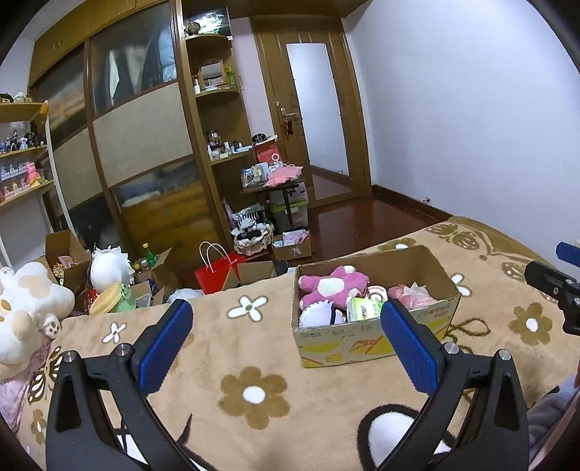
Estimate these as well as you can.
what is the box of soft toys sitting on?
a tan blanket with a flower pattern
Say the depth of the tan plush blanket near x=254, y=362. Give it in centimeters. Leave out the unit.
34
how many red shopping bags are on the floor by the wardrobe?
just one
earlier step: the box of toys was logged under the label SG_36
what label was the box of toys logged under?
SG_36
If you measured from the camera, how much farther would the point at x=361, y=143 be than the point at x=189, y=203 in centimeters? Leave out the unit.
67
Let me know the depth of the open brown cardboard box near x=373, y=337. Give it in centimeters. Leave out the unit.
27
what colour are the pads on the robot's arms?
blue
